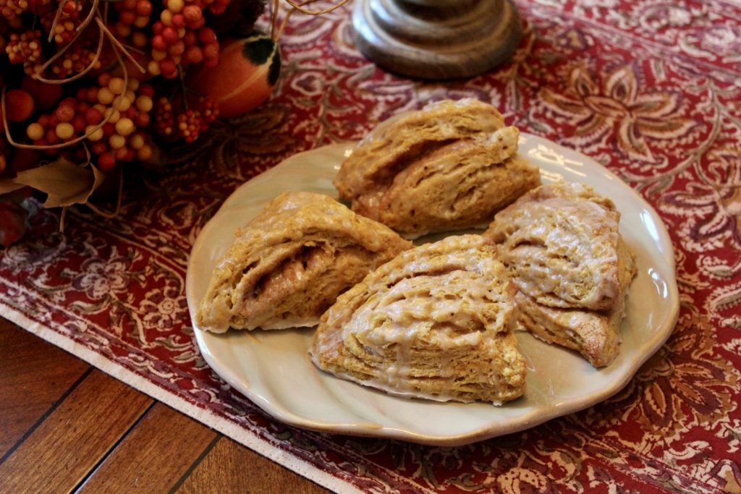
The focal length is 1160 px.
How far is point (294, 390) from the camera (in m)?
0.617
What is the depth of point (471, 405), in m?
0.611
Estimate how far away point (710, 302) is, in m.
0.696
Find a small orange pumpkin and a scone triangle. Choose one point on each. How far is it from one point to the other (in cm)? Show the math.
Small orange pumpkin: pixel (240, 74), depth ≈ 72.8 cm
Scone triangle: pixel (429, 327), depth ≈ 60.3 cm
Difference across the image ≈ 18.8 cm
Depth difference = 72.8 - 60.3 = 12.5 cm
Straight-line distance = √(difference across the image² + depth difference²) = √(18.8² + 12.5²) = 22.6 cm
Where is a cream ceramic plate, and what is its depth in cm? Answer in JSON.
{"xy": [424, 419], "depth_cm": 60.3}
